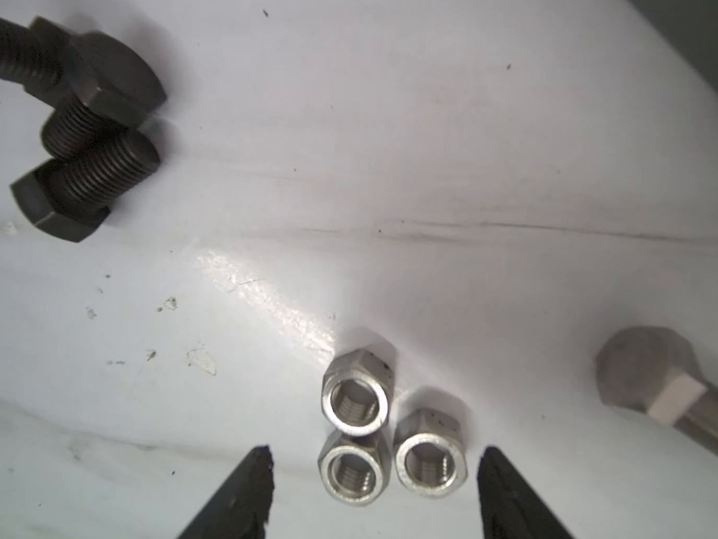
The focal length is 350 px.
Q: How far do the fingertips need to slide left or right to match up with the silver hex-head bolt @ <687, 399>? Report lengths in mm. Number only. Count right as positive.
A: 79
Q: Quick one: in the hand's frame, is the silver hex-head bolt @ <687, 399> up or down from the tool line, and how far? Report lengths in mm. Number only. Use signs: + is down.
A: -21
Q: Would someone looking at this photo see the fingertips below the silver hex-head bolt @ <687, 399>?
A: yes
